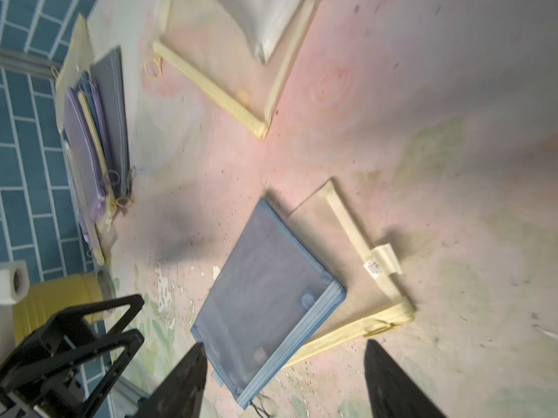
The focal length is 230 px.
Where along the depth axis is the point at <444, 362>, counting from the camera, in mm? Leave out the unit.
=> 170
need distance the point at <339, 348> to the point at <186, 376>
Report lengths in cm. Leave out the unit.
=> 18.3
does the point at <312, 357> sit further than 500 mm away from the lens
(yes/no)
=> No
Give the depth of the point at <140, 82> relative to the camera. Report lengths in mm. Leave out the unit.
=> 374
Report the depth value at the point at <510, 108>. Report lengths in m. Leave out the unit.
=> 0.142
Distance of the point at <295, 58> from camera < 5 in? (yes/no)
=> No
